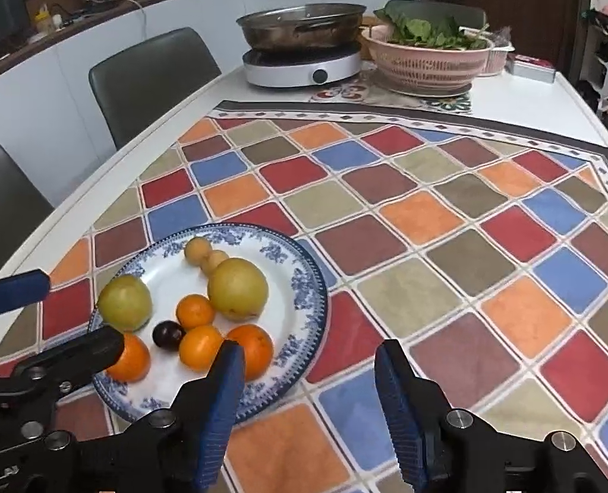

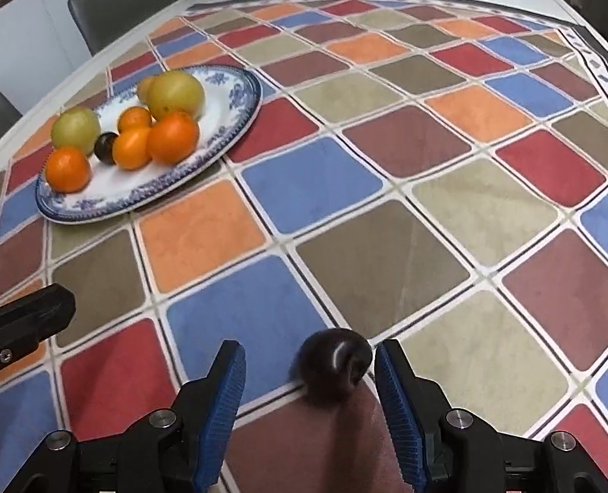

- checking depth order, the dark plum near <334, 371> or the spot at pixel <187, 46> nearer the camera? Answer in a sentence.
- The dark plum near <334, 371> is in front.
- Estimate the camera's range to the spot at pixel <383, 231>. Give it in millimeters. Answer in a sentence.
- I'd estimate 192 millimeters.
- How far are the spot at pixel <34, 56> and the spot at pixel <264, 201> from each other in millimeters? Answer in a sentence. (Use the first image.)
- That's roughly 916 millimeters.
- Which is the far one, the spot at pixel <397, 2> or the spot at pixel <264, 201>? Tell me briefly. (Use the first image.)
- The spot at pixel <397, 2>, by depth.
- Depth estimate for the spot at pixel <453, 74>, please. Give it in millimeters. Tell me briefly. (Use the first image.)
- Maybe 529 millimeters.
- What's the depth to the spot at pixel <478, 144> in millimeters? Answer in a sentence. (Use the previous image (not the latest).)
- It's 468 millimeters away.
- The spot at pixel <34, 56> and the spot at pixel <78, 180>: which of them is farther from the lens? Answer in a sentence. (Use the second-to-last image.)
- I think the spot at pixel <78, 180>.
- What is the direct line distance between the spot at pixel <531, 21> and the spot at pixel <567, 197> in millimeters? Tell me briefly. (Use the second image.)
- Close to 403 millimeters.
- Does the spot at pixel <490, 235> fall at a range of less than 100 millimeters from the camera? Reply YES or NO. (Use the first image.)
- NO
